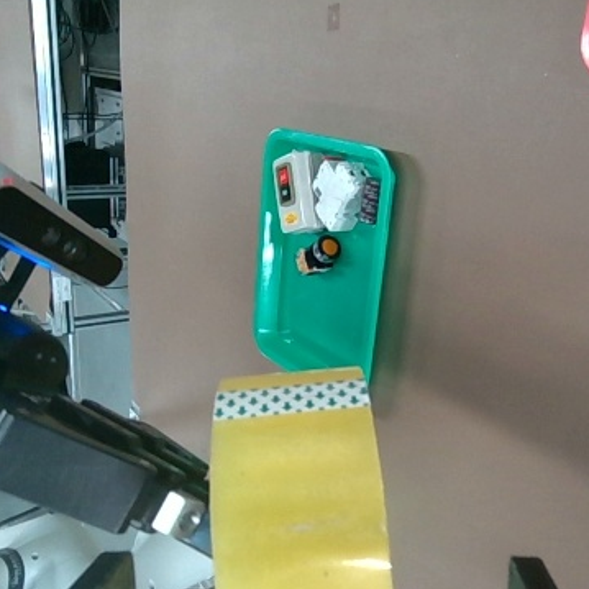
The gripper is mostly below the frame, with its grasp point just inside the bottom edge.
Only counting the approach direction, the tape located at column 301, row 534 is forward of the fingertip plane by 1.2 cm.
